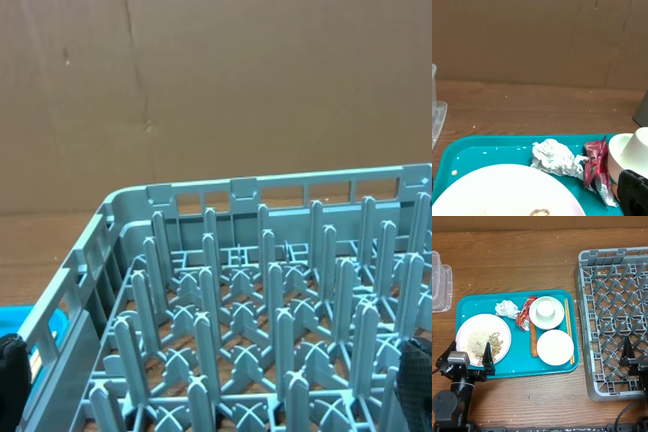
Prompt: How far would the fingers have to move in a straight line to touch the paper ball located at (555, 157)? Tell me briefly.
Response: Roughly 21.6 centimeters.

